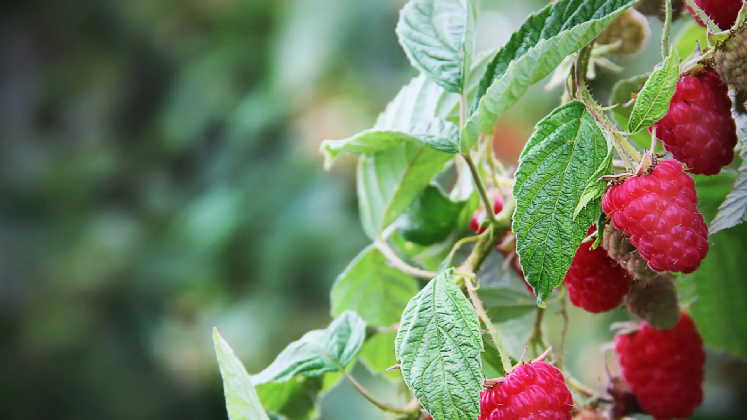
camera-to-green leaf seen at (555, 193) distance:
186 mm
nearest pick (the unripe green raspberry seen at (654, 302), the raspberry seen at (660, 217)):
the raspberry
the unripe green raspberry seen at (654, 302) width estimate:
11 mm
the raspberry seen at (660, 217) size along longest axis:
21 mm
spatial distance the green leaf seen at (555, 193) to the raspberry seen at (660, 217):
21 mm
